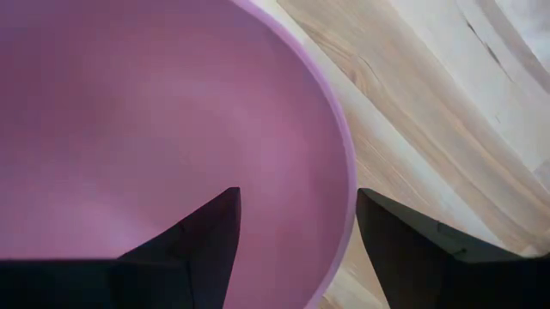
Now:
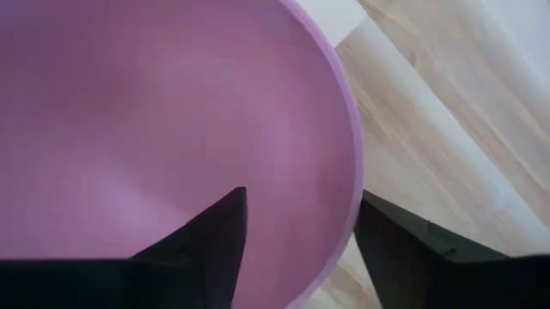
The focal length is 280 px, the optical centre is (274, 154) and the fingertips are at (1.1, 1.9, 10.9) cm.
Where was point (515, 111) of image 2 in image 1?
[447, 119]
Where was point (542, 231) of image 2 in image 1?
[485, 231]
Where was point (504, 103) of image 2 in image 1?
[436, 113]
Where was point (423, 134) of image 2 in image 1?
[368, 145]
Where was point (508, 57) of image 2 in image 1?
[435, 71]
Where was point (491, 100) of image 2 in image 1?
[425, 111]
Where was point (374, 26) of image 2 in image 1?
[317, 48]
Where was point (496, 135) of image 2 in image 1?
[433, 142]
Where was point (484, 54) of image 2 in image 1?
[415, 70]
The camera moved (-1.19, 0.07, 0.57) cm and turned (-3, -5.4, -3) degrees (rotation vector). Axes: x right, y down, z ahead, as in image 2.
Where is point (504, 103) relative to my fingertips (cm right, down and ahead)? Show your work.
Match in image 1: (436, 113)
Lens distortion: small
With the camera's turn undone = (436, 113) rotated by (3, 5.4, 3) degrees = (478, 105)
Shift in x = 478 - 504 = -26 px
Pixels from centre = 478 - 274 = 204 px
Depth = (focal length · move right - pixels from centre · move ahead) / shift = (280 · (-1.19) - 204 · 0.57) / (-26) = (-333.2 - 116.28) / (-26) = -449.48 / (-26) = 17.3 cm
Right of the camera ≈ 14.4 cm
Down from the camera ≈ -3.2 cm
From the fingertips = (right, down, depth) - fingertips = (14.4, -3.2, 17.3) - (1.1, 1.9, 10.9) = (13.3, -5.1, 6.4) cm
Between the fingers? no
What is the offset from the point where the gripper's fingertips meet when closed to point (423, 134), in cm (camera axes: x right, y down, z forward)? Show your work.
Match in image 1: (368, 145)
Lens distortion: small
With the camera's turn undone = (368, 145) rotated by (3, 5.4, 3) degrees = (399, 136)
Shift in x = 399 - 423 = -24 px
Pixels from centre = 399 - 274 = 125 px
Depth = (focal length · move right - pixels from centre · move ahead) / shift = (280 · (-1.19) - 125 · 0.57) / (-24) = (-333.2 - 71.25) / (-24) = -404.45 / (-24) = 16.9 cm
Right of the camera = (x - centre x) · depth / focal length = (423 - 274) · 16.9 / 280 = 9.0 cm
Down from the camera = (y - centre y) · depth / focal length = (134 - 154) · 16.9 / 280 = -1.2 cm
From the fingertips = (right, down, depth) - fingertips = (9.0, -1.2, 16.9) - (1.1, 1.9, 10.9) = (7.9, -3.1, 6.0) cm
Between the fingers? no
